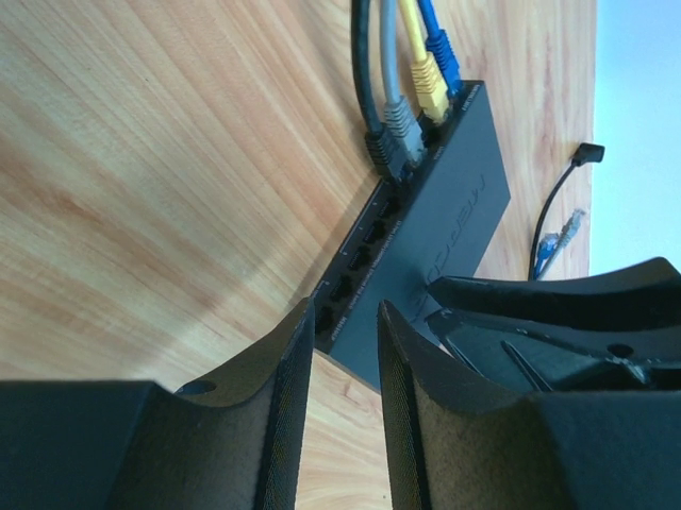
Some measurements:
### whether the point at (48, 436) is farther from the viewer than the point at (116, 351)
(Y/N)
N

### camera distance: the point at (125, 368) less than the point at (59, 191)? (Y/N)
N

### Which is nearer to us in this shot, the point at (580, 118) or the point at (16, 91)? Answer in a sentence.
It's the point at (16, 91).

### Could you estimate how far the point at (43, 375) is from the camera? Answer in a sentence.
Its depth is about 11cm.

